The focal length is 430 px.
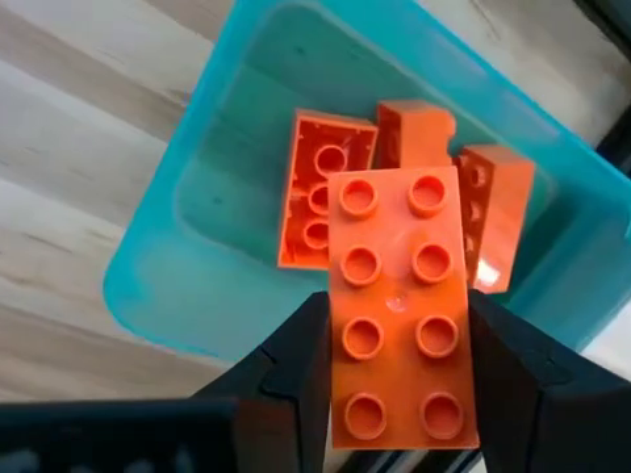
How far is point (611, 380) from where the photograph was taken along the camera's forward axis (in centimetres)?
5.9

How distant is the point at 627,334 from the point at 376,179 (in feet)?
0.932

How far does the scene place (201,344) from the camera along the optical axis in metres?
0.229

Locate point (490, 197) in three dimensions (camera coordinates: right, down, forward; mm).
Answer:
(72, -16, 168)

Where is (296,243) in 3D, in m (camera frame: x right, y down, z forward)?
(-0.007, 0.003, 0.171)

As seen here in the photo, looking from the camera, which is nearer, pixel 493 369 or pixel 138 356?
pixel 493 369

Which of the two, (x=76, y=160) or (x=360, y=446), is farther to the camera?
(x=76, y=160)

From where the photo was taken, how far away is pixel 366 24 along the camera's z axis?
0.556 ft

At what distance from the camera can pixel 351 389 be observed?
0.091 m

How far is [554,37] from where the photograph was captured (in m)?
0.184

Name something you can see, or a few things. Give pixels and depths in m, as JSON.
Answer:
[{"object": "orange block", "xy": [398, 296], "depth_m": 0.093}]

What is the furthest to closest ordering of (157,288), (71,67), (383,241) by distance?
(157,288) → (71,67) → (383,241)

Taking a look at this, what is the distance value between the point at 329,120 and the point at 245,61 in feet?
0.141

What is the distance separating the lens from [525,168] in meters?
0.167

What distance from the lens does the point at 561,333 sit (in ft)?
0.664

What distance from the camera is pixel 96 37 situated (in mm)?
165
